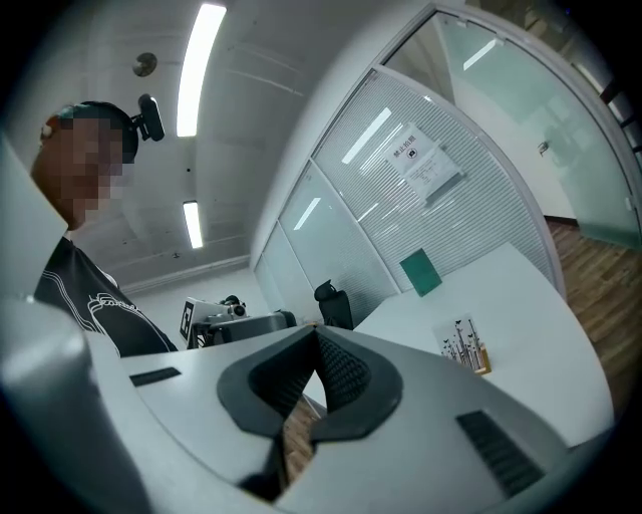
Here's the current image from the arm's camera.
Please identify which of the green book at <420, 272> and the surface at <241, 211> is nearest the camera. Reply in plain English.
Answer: Of the green book at <420, 272> and the surface at <241, 211>, the one in front from the camera's view is the green book at <420, 272>.
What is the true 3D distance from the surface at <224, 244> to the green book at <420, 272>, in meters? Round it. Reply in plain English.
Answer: The direct distance between the surface at <224, 244> and the green book at <420, 272> works out to 4.21 meters.
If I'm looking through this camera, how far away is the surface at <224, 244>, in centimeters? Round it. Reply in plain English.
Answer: The surface at <224, 244> has a depth from the camera of 361 centimeters.
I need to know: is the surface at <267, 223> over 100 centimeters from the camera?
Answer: yes
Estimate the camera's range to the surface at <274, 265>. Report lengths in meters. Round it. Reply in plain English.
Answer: The estimated depth of the surface at <274, 265> from the camera is 2.85 meters.
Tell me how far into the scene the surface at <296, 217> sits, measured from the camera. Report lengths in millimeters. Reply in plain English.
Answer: The surface at <296, 217> appears at a camera distance of 1993 millimeters.
